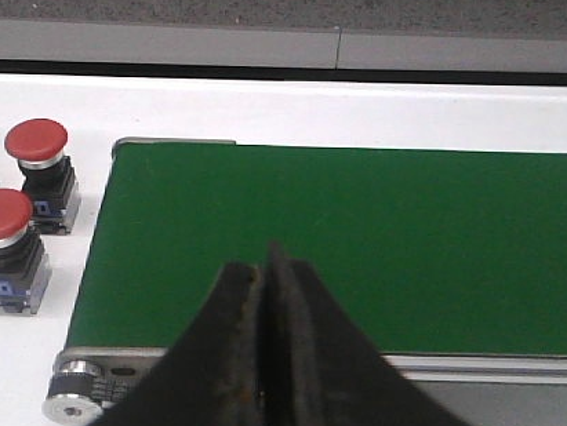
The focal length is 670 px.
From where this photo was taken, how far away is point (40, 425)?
37.6cm
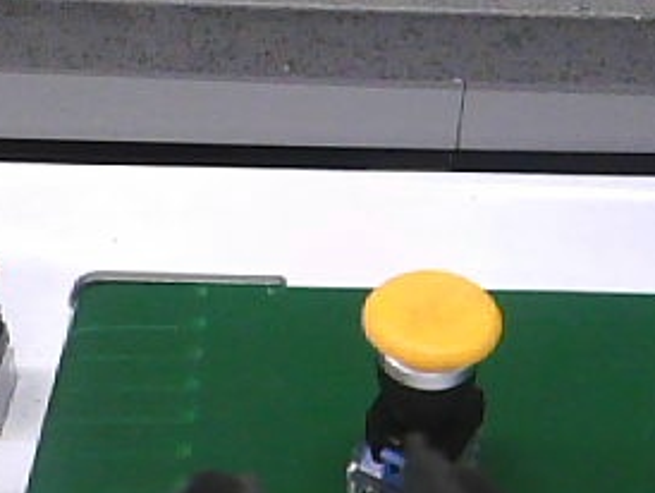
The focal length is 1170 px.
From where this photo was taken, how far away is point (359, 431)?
38.5cm
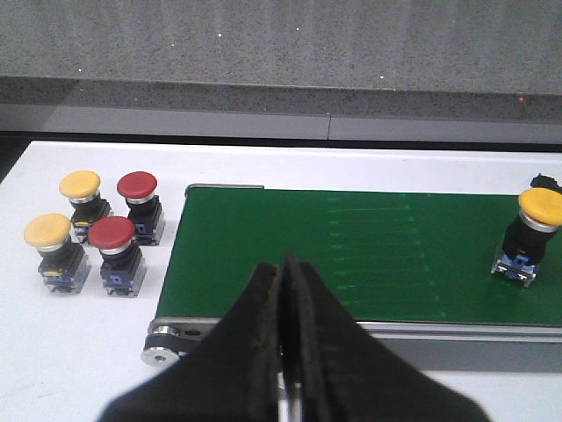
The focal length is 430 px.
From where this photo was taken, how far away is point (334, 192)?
43.6cm
